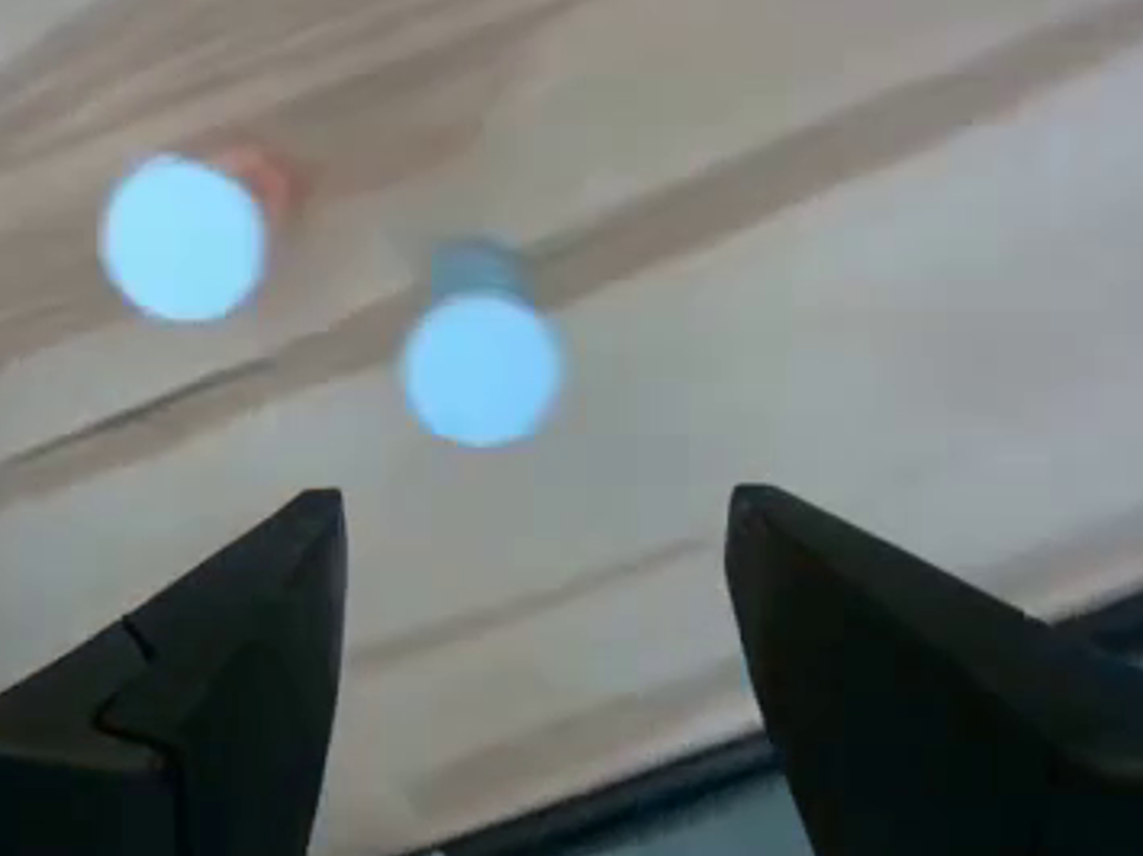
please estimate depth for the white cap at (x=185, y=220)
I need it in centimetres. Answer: Estimated at 16.7 cm.
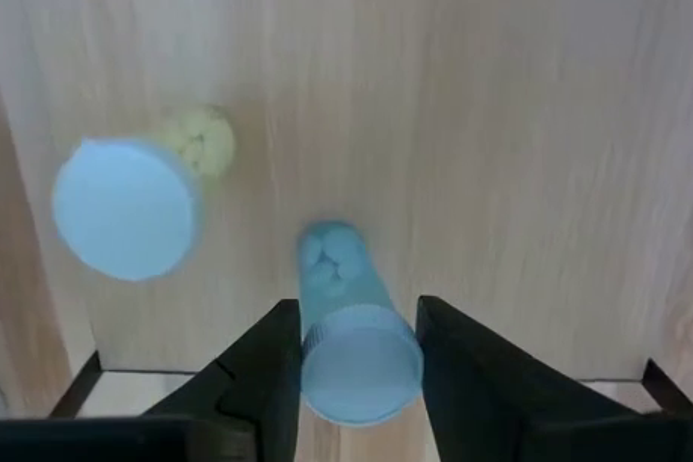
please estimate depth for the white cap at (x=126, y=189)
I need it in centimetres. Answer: Estimated at 8.5 cm.
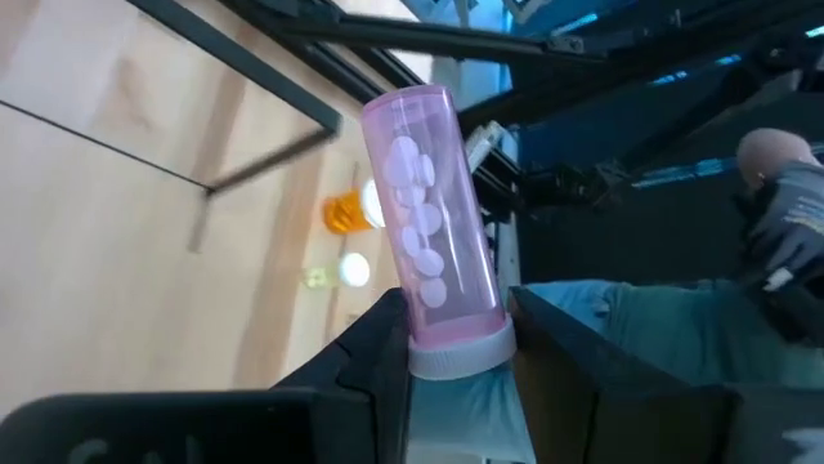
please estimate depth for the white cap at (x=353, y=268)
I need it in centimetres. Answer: Estimated at 33.8 cm.
